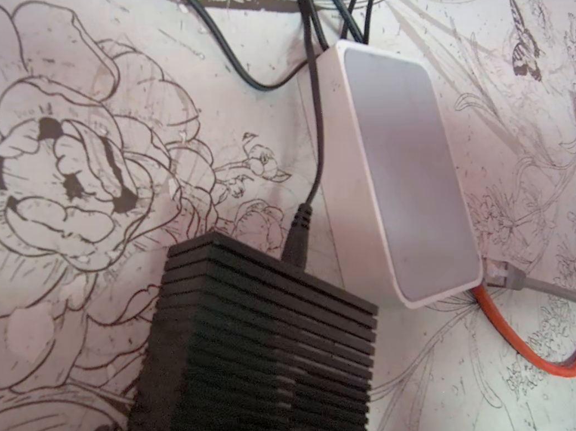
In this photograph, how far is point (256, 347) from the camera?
0.092 m

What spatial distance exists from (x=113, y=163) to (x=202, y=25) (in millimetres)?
69

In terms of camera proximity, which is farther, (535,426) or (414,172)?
(535,426)

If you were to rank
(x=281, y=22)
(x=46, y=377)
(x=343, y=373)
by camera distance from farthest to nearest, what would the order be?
(x=281, y=22)
(x=343, y=373)
(x=46, y=377)

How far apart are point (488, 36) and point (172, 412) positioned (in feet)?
1.171

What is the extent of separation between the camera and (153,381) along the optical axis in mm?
86

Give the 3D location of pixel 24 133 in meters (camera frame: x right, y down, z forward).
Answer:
(-0.073, -0.022, 0.092)

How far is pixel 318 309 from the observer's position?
0.109 metres

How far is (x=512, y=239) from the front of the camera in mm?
280

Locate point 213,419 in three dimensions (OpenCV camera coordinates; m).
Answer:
(-0.017, 0.044, 0.081)

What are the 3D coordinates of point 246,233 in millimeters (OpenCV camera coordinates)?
(-16, 6, 136)

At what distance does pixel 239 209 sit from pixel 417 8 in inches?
8.04

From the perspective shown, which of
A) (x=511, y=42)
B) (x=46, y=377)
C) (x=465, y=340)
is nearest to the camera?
(x=46, y=377)

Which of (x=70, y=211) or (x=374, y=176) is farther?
(x=374, y=176)

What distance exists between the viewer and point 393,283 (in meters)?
0.148

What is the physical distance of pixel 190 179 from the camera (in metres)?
0.125

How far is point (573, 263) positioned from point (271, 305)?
325 millimetres

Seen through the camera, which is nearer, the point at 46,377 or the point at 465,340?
the point at 46,377

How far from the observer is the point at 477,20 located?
332 mm

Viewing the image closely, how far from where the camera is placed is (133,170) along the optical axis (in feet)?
0.366

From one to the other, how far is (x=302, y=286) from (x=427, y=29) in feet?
0.743

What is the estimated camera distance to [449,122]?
0.263m

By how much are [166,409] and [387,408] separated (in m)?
0.114
